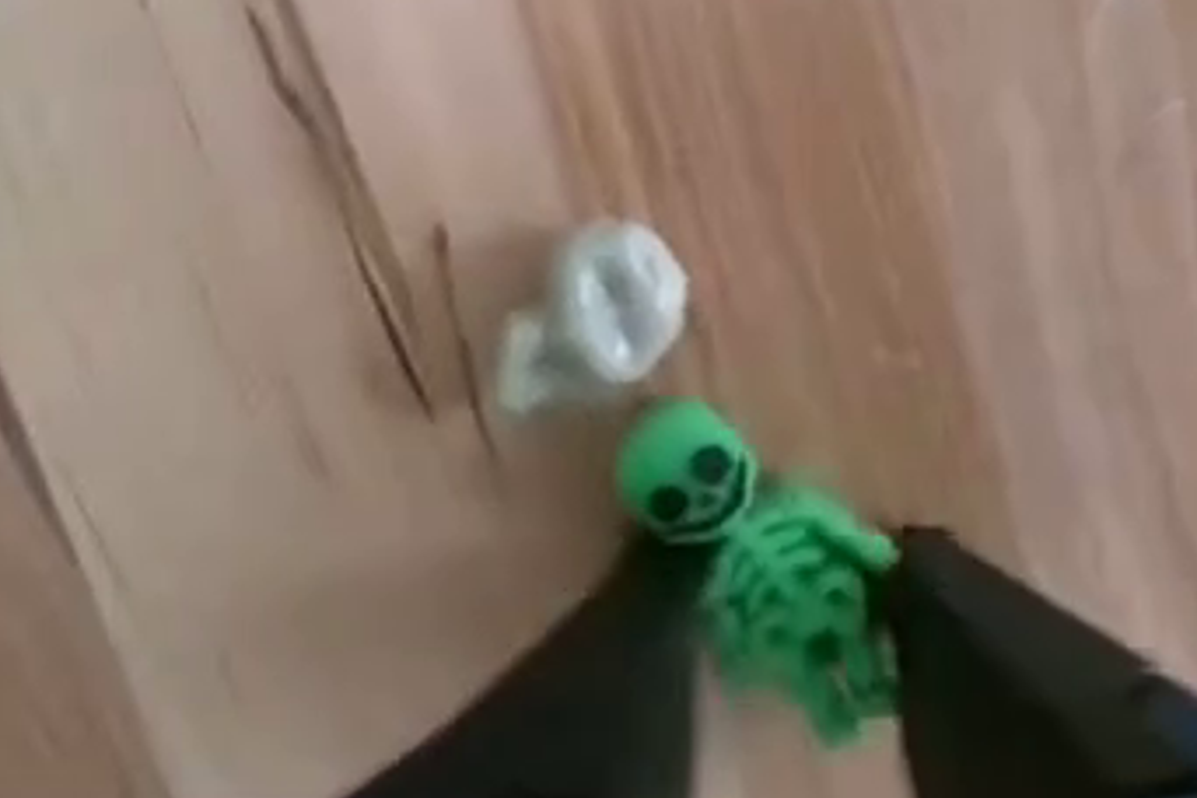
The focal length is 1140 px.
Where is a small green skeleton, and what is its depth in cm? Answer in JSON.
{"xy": [799, 561], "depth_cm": 9.9}
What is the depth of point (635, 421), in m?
0.103
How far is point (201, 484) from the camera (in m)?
0.103
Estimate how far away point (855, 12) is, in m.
0.097
